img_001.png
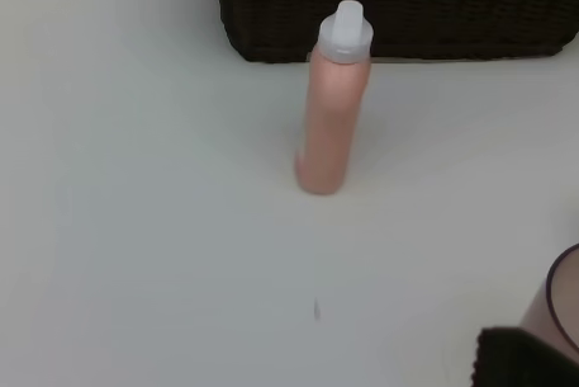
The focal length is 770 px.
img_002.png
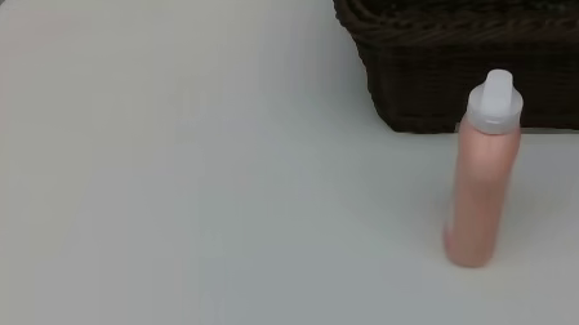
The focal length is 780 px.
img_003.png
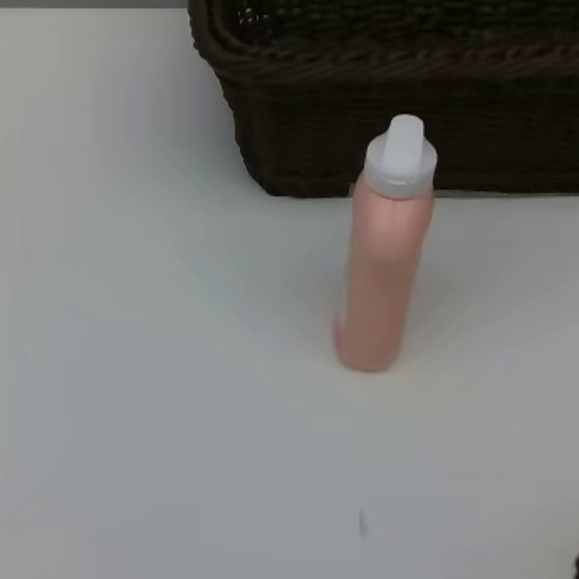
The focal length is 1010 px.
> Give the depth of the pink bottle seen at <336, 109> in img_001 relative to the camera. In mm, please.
411 millimeters
